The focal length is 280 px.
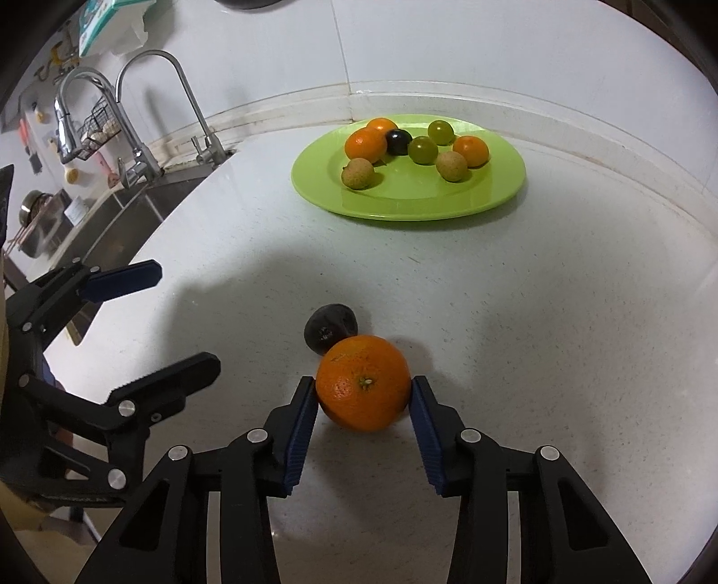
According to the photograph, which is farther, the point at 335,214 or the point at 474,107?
the point at 474,107

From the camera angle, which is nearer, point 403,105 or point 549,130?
point 549,130

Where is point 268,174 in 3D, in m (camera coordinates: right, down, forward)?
(-0.109, -0.155, 0.279)

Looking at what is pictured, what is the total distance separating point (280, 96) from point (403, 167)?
0.289 metres

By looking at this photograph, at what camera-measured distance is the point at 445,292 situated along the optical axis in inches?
6.14

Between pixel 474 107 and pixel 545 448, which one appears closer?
pixel 545 448

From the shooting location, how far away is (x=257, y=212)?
0.235 m

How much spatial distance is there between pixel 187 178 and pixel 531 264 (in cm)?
52.9

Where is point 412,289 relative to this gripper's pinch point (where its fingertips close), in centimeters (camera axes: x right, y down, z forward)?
(2.8, -4.8, 3.2)

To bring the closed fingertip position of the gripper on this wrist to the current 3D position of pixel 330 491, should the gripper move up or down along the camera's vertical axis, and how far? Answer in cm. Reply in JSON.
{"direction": "down", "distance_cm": 4.7}

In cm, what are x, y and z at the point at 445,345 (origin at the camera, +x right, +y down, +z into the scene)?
(4.3, 1.9, 13.8)

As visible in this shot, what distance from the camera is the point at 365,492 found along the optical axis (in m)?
0.105

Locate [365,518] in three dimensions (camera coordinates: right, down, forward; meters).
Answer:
(0.001, 0.093, 0.098)

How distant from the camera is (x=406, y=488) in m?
0.103

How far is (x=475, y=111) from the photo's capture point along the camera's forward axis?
25.9 cm

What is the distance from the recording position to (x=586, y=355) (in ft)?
0.387

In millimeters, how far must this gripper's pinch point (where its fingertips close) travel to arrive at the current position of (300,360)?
40

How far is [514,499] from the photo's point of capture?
0.296 feet

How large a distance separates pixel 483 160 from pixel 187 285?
0.279 metres

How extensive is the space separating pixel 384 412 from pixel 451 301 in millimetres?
80

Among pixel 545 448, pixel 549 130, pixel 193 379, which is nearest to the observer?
pixel 545 448

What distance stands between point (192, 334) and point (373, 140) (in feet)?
0.711

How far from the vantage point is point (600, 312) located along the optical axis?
0.423ft

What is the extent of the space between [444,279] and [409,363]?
0.189 feet

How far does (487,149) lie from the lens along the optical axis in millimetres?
201

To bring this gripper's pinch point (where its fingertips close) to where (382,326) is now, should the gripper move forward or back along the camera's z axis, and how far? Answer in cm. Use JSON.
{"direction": "forward", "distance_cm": 2.1}

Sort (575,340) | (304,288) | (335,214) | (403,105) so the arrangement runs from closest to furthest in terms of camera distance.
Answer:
(575,340) < (304,288) < (335,214) < (403,105)
